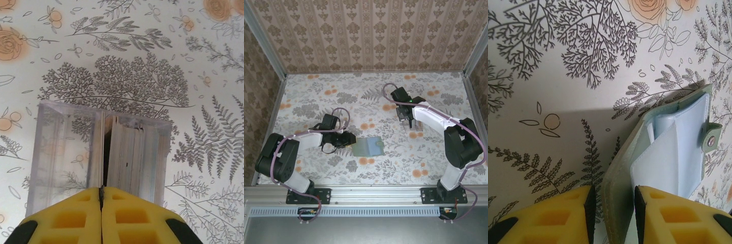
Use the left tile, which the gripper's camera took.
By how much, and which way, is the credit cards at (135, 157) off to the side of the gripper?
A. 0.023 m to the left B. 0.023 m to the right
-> B. 0.023 m to the right
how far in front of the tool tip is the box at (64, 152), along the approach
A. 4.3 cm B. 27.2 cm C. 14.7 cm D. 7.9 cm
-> D. 7.9 cm
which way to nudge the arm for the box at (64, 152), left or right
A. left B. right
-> A. left
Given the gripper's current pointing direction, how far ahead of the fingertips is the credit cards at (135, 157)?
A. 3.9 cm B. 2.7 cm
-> A. 3.9 cm
